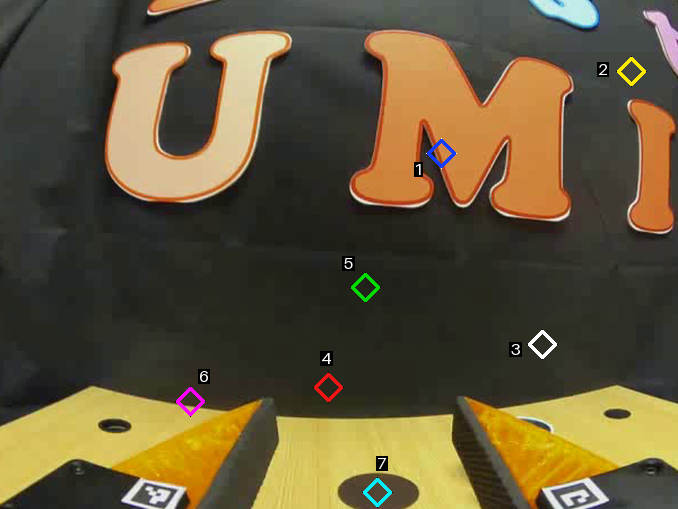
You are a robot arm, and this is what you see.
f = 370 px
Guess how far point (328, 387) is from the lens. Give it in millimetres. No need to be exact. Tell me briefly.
I'd say 521 millimeters.
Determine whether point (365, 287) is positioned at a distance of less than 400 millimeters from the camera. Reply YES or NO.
NO.
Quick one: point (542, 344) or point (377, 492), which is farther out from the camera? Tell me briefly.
Point (542, 344), by depth.
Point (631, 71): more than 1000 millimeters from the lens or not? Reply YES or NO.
NO.
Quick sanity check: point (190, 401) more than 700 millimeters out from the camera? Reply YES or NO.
NO.
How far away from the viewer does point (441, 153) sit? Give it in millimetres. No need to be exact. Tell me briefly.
It's roughly 489 millimeters from the lens.
